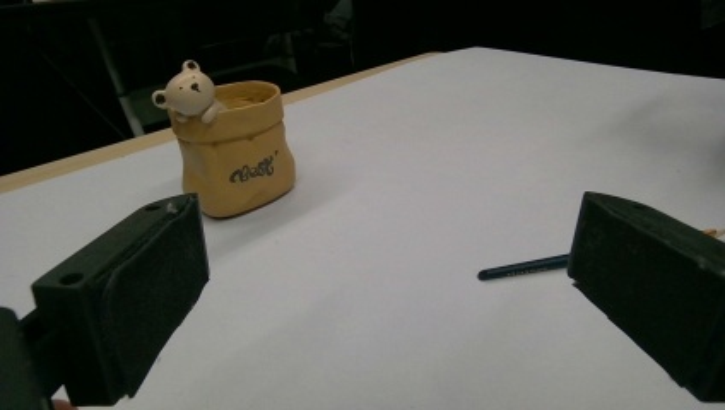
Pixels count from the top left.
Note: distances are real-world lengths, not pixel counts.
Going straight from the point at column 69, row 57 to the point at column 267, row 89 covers 1.620 m.
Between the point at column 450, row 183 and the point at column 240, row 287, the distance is 0.174 m.
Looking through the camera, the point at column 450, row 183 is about 0.293 m away.
